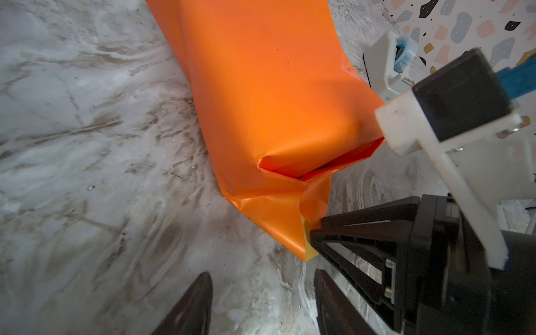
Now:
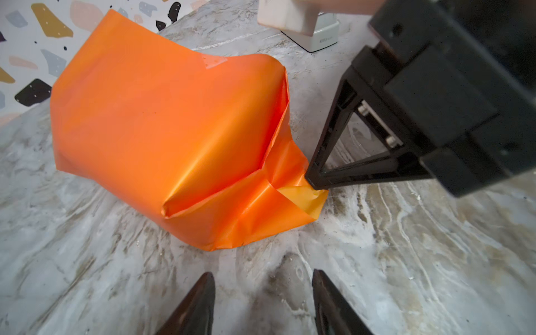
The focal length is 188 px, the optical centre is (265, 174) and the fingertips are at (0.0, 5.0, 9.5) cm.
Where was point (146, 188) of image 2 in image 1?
[254, 128]
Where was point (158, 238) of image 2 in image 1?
[195, 151]
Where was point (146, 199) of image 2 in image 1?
[250, 137]
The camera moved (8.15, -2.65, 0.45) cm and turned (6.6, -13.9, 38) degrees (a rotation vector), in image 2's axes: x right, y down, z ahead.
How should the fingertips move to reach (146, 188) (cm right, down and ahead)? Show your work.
Same point in image 1: (254, 128)
Lens distortion: small
Without the rotation = (254, 128) rotated by (-6.6, 13.9, -38) degrees = (278, 151)
Shift in x = 278 - 146 = 132 px
Pixels from centre = 278 - 265 = 13 px
Depth = (focal length · move right - pixels from centre · move ahead) / shift = (188 · 8.15 - 13 · 0.45) / 132 = (1532.2 - 5.85) / 132 = 1526.35 / 132 = 11.6 cm
Right of the camera = (x - centre x) · depth / focal length = (146 - 265) · 11.6 / 188 = -7.3 cm
Down from the camera = (y - centre y) · depth / focal length = (188 - 174) · 11.6 / 188 = 0.9 cm
From the fingertips = (right, down, depth) - fingertips = (-7.3, 0.9, 11.6) - (0.0, 5.0, 9.5) = (-7.3, -4.1, 2.1) cm
Between the fingers? no
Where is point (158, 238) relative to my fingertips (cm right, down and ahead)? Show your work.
Same point in image 1: (195, 151)
Lens distortion: small
Without the rotation = (195, 151) rotated by (-6.6, 13.9, -38) degrees = (248, 203)
Shift in x = 248 - 158 = 90 px
Pixels from centre = 248 - 265 = -17 px
Depth = (focal length · move right - pixels from centre · move ahead) / shift = (188 · 8.15 - (-17) · 0.45) / 90 = (1532.2 - (-7.65)) / 90 = 1539.85 / 90 = 17.1 cm
Right of the camera ≈ -9.7 cm
Down from the camera ≈ 5.5 cm
From the fingertips = (right, down, depth) - fingertips = (-9.7, 5.5, 17.1) - (0.0, 5.0, 9.5) = (-9.7, 0.5, 7.6) cm
Between the fingers? no
